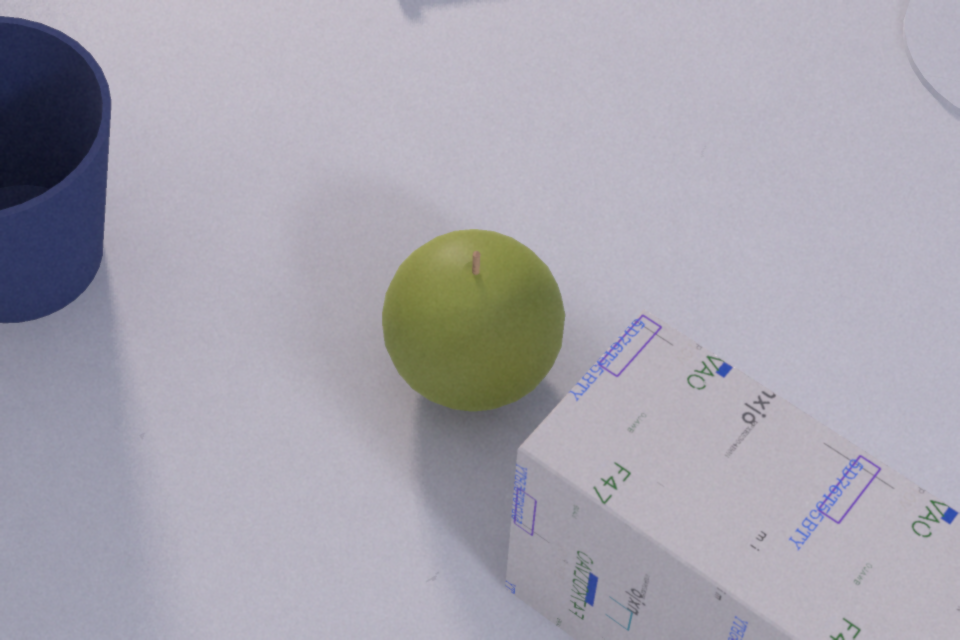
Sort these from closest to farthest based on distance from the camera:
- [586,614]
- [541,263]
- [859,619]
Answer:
[859,619], [586,614], [541,263]

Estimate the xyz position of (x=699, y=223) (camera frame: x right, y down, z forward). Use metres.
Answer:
(0.084, -0.037, 0.720)

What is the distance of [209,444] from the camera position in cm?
66.0

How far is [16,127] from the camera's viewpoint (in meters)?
0.70

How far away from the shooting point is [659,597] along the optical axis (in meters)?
0.56

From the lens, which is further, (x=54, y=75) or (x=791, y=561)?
(x=54, y=75)

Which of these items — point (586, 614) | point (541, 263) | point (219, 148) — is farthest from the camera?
point (219, 148)

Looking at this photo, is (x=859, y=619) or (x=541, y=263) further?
(x=541, y=263)

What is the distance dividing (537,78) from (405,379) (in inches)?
6.53

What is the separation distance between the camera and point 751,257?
0.71 meters

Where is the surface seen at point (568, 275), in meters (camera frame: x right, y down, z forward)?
(0.033, -0.017, 0.705)

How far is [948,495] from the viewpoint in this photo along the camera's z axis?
0.66 m

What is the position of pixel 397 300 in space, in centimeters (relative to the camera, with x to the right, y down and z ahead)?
(-2.8, -0.7, 64.0)

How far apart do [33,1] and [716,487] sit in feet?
1.25

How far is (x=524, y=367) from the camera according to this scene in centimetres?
63.6

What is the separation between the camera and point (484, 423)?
0.67m

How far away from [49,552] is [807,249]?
299 millimetres

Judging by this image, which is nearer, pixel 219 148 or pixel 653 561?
pixel 653 561

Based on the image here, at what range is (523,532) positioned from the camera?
0.59 m

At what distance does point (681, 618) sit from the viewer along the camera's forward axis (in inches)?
22.04

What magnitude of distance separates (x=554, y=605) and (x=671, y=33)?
26.9 centimetres

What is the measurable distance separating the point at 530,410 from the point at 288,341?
0.09 metres

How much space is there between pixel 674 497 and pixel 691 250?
0.19m
